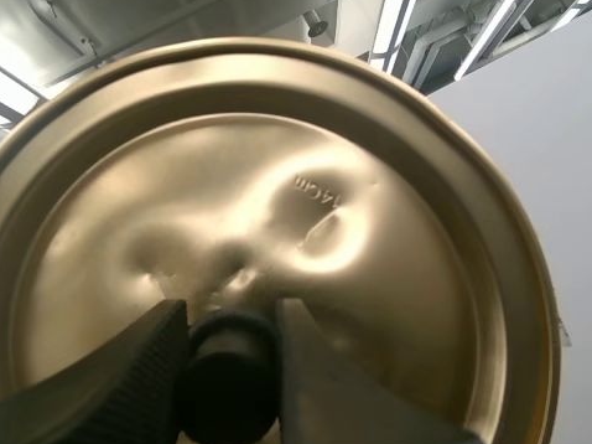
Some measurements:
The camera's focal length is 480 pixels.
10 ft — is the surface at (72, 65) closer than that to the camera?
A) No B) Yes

B) Yes

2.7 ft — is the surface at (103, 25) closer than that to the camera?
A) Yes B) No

B) No

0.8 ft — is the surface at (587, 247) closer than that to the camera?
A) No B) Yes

A) No

